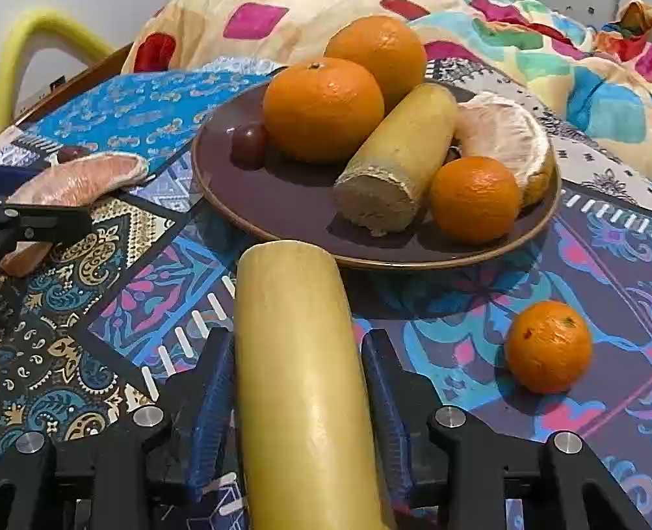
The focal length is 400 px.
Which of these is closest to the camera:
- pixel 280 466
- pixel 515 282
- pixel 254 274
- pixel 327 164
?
pixel 280 466

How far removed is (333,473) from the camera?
0.080 m

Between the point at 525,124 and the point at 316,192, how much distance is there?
11.8 centimetres

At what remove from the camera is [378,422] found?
0.292 ft

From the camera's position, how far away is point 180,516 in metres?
0.097

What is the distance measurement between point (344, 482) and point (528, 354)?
76mm

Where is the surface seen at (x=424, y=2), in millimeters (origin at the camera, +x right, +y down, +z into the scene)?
(177, -437, 561)

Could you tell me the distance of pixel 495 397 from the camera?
0.419 feet

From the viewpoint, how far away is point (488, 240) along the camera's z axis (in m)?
0.146

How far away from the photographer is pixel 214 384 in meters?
0.089

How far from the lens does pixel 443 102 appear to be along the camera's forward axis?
19.0 centimetres

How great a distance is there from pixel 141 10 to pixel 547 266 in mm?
1645

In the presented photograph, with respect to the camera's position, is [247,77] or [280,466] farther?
[247,77]

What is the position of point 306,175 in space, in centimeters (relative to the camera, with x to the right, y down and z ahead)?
(-1.0, -4.5, 20.1)

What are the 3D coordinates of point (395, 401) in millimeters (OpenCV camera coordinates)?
(16, 31, 87)

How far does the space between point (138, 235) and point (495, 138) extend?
0.609 feet

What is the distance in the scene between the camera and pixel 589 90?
0.397 meters

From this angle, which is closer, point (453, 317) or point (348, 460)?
point (348, 460)

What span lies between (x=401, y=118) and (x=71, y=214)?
0.166m

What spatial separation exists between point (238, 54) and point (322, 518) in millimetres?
554

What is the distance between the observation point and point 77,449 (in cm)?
6.7

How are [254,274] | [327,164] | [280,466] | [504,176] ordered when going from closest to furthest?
[280,466] → [254,274] → [504,176] → [327,164]

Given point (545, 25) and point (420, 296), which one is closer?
point (420, 296)
